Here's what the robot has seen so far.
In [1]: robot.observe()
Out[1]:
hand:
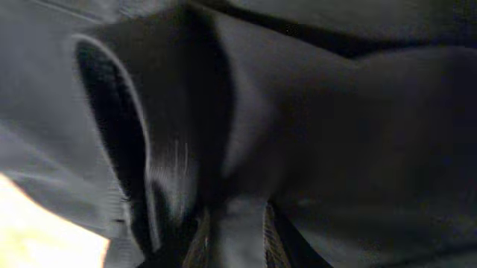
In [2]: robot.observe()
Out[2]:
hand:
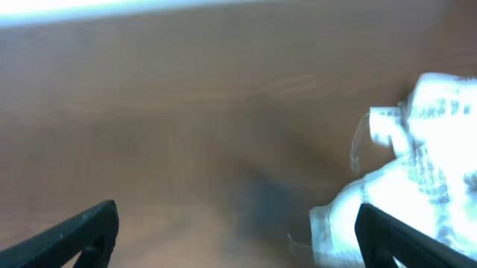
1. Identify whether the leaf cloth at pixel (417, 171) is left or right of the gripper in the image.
Right
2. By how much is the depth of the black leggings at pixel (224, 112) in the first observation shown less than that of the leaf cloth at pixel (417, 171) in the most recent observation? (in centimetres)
17.0 centimeters
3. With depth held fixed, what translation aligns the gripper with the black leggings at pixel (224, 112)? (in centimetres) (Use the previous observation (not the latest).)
Left 0.4 centimeters and up 4.0 centimeters
